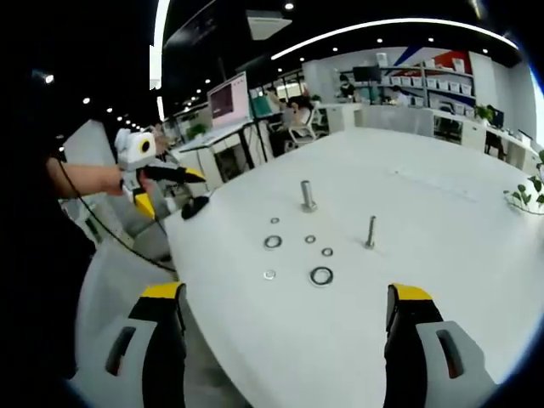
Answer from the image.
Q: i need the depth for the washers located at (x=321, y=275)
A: 0.243 meters.
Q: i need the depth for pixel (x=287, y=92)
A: 4.236 meters.
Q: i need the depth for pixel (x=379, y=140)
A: 0.714 meters.
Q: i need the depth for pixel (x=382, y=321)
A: 0.158 meters.
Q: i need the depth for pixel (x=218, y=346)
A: 0.175 meters.
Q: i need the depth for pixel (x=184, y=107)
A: 3.720 meters.
